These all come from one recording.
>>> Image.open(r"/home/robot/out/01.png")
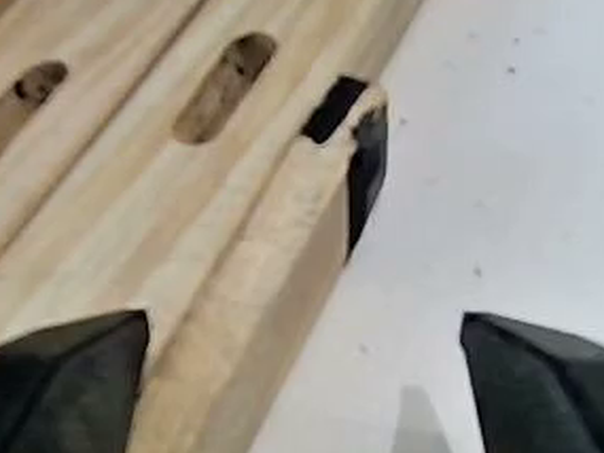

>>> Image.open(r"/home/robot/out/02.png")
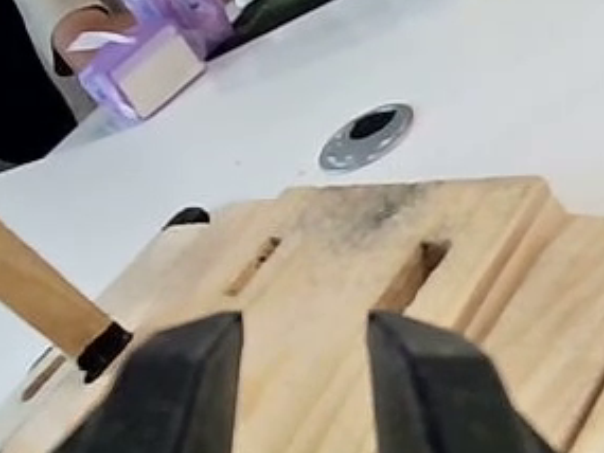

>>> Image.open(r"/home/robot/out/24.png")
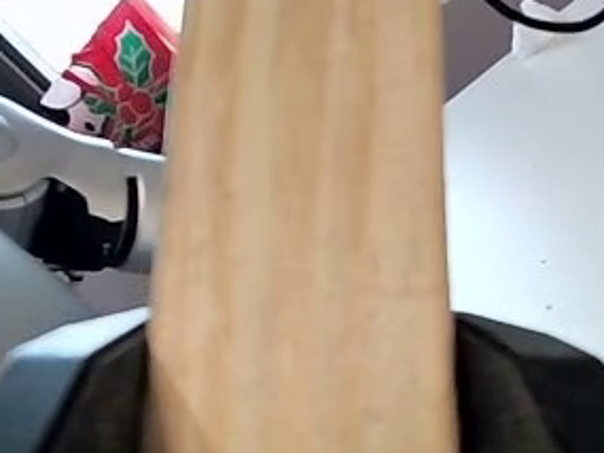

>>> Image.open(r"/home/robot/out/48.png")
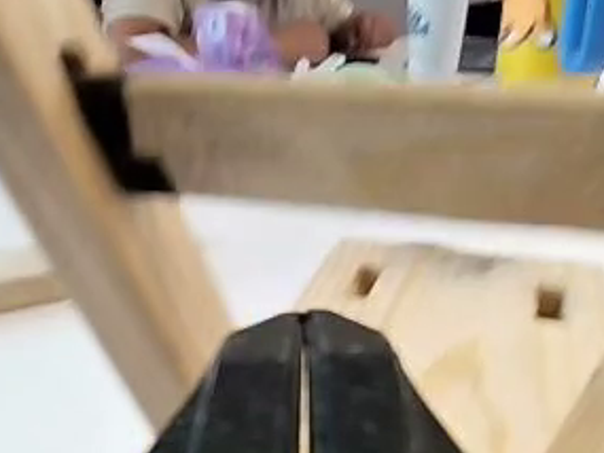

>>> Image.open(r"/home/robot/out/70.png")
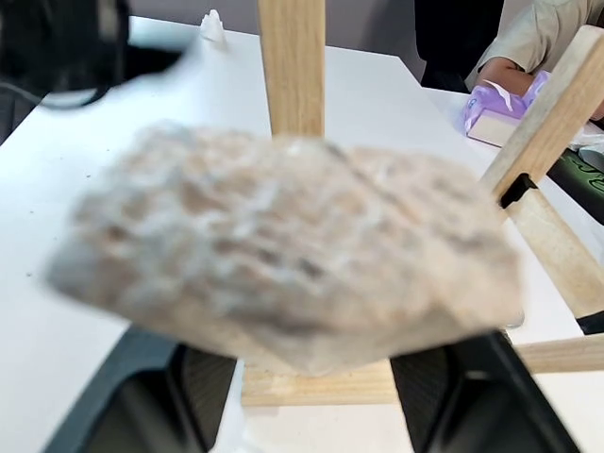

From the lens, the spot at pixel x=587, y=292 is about 5.7 in away.
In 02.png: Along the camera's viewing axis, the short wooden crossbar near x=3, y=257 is 9.6 in out.
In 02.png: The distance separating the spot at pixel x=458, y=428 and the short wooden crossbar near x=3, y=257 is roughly 8.7 in.
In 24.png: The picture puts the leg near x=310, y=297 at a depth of 3.4 in.
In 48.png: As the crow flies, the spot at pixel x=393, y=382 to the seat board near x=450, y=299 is 8.9 in.
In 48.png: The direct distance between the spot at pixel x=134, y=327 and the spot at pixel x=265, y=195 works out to 1.7 in.
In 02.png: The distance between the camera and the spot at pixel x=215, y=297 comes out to 10.3 in.
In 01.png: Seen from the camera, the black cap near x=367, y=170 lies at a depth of 5.1 in.
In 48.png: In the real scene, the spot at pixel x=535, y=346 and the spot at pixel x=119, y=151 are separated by 7.6 in, point to point.
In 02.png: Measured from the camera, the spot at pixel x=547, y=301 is 7.0 in away.
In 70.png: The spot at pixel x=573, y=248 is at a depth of 5.9 in.
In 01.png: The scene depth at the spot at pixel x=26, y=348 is 3.0 in.
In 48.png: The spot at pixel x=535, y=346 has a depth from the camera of 10.1 in.
